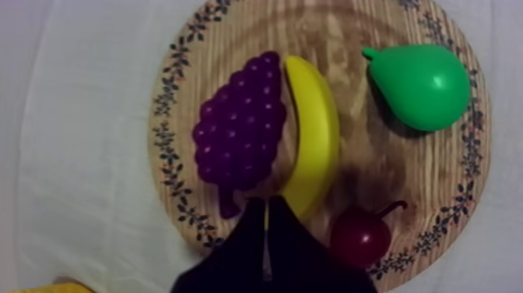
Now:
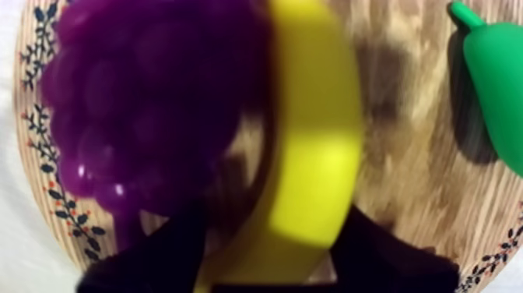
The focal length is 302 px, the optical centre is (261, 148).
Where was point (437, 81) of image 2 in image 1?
[363, 92]
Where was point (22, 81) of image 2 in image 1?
[154, 112]
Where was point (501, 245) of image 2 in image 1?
[455, 198]
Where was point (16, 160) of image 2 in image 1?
[142, 158]
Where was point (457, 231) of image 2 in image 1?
[410, 188]
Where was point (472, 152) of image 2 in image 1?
[401, 131]
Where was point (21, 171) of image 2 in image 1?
[144, 164]
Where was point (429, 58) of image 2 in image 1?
[355, 81]
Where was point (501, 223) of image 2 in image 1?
[447, 179]
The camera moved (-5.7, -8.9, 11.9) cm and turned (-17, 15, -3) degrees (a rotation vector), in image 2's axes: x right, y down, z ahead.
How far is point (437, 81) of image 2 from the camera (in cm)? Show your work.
In image 1: (363, 92)
Lens distortion: too large to triangulate
Estimated depth ≈ 12.6 cm
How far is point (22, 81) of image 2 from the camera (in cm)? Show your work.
In image 1: (154, 112)
Lens distortion: too large to triangulate
Estimated depth ≈ 10.8 cm
